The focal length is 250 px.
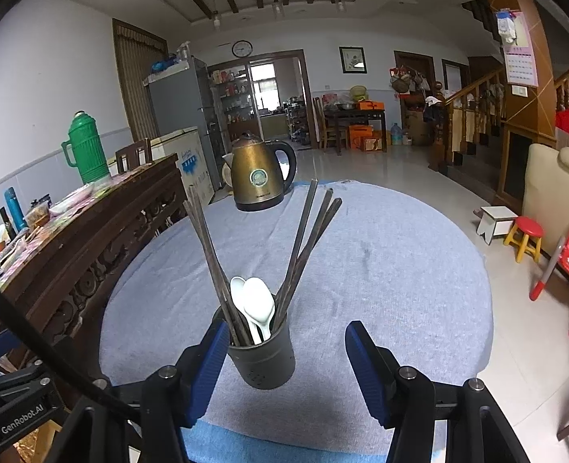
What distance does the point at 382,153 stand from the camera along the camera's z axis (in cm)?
385.8

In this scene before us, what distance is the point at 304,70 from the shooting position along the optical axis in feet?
13.042

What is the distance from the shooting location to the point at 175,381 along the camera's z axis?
0.065 meters

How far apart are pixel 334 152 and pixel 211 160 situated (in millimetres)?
2270

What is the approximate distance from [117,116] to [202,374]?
2717 mm

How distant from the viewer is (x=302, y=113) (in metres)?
4.609

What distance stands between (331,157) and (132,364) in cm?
397.0

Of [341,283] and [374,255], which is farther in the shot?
[374,255]

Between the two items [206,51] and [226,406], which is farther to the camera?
[206,51]

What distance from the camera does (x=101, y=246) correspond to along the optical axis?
497 mm

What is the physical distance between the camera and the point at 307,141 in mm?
4847

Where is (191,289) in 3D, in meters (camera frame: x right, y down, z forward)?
(-0.187, 0.112, 0.459)

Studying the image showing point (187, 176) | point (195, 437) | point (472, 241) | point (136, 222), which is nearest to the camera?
point (195, 437)

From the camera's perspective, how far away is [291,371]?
0.266 m

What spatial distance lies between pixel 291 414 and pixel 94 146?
3.426ft

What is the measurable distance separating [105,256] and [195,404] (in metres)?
0.623

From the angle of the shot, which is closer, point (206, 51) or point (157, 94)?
point (157, 94)

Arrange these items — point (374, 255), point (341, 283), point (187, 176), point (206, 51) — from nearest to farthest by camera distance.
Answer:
point (341, 283) → point (374, 255) → point (187, 176) → point (206, 51)

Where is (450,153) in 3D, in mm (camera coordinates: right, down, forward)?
(2146, -1086, 2599)

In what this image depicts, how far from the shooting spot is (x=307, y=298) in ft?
1.287

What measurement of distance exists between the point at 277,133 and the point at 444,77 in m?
4.081

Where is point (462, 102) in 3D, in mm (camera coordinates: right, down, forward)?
(2278, -1755, 2260)

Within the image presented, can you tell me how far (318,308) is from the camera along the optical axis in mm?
368
